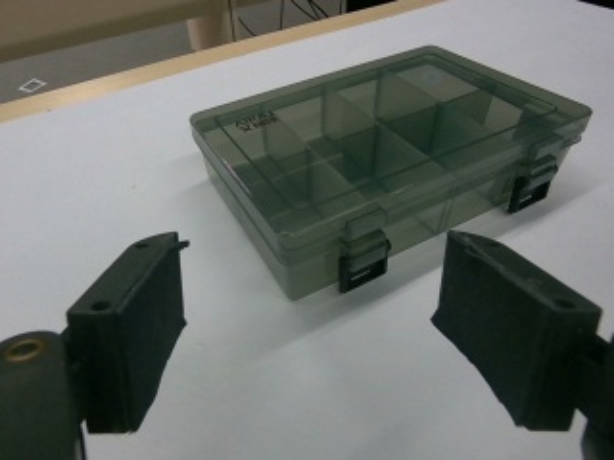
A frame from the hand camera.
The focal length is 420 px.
which is deeper pixel column 438, row 25 or the box near column 392, row 158
Tell me briefly.
My answer is pixel column 438, row 25.
How far back from the lens is pixel column 520, row 405? Tell me briefly.
Approximately 7.5 cm.
If I'm looking through this camera, how far away is pixel column 528, row 217? Tell me briefly.
The depth is 26.3 cm.
how far away is pixel column 438, row 92 from the camera in this shot
Tell me briefly.
Depth: 33.1 cm.
Need depth of pixel column 457, row 250 from the camera. Tell me briefly.
It's about 9.6 cm away.
